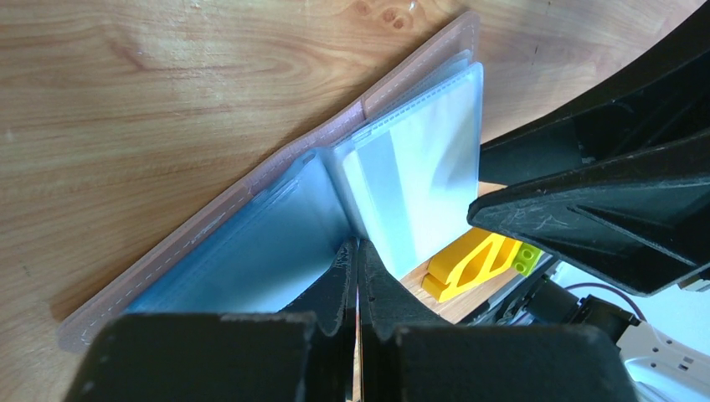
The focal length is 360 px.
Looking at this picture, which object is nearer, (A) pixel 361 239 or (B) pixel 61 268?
(B) pixel 61 268

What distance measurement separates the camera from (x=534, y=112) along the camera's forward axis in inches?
8.79

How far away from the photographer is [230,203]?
102 millimetres

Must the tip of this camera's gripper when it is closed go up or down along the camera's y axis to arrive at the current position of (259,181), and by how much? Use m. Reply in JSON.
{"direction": "up", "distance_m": 0.024}

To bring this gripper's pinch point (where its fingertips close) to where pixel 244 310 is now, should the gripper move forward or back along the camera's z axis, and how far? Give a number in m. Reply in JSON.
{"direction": "back", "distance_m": 0.030}

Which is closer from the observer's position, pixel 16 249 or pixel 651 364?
pixel 16 249

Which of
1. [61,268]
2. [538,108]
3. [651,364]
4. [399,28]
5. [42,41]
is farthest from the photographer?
[651,364]

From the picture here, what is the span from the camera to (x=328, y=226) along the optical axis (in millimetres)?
128

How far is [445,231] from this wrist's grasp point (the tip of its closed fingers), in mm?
51

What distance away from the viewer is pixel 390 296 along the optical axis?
8.8 cm

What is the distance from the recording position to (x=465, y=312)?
37.9 centimetres

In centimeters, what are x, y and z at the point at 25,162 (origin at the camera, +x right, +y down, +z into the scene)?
(-6.3, -0.8, 6.8)

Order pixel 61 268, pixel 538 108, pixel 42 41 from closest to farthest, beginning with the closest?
1. pixel 42 41
2. pixel 61 268
3. pixel 538 108

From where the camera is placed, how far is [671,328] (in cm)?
69.3

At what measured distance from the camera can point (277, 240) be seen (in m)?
0.115

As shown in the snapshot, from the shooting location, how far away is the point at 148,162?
0.083m

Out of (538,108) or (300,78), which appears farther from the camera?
(538,108)

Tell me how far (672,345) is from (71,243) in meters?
0.569

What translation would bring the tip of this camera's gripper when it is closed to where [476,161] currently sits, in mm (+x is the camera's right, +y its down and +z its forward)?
(52, -37, 11)

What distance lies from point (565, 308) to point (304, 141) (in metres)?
0.549

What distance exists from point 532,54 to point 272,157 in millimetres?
149

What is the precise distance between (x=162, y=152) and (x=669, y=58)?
171 mm

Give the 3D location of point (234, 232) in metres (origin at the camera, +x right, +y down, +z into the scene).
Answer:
(-0.036, 0.008, 0.103)

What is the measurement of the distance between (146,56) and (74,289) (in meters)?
0.058

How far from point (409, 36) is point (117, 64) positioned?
8.4 cm

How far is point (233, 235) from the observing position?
103mm

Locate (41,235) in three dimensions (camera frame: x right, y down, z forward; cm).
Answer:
(-6.8, 0.7, 7.6)
